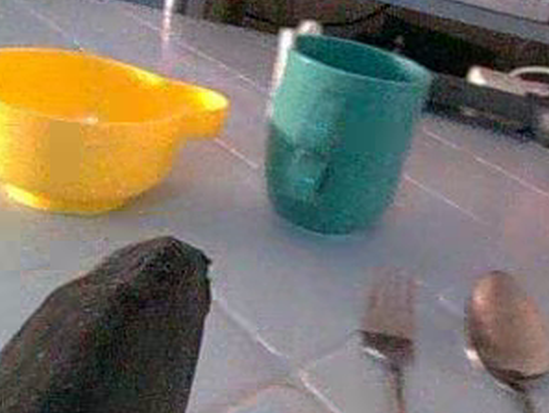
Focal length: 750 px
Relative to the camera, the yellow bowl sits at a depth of 31.1 cm.
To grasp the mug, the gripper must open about 7.0 cm.
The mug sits 35.1 cm from the camera.
